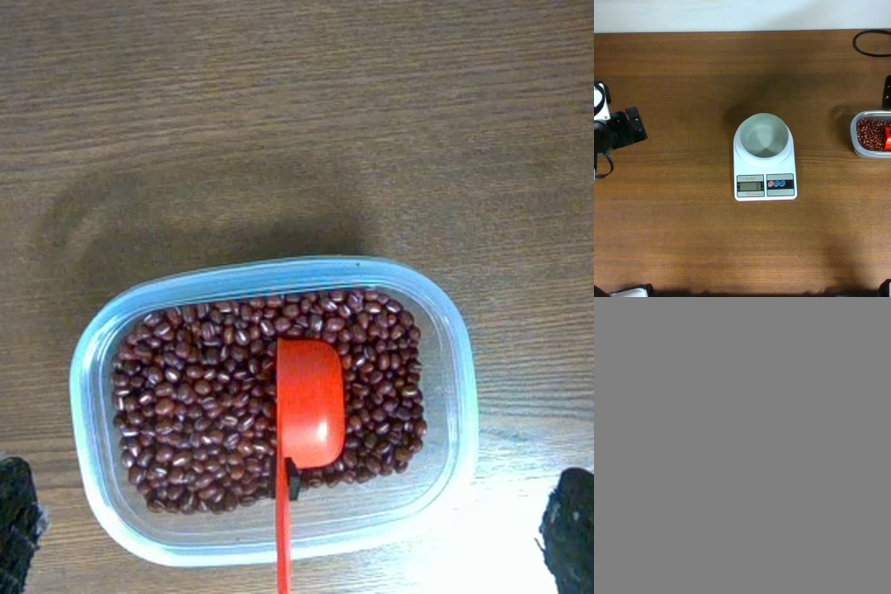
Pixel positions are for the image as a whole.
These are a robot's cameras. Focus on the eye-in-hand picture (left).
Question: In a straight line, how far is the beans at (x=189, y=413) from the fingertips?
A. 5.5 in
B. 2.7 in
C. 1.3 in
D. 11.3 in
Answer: A

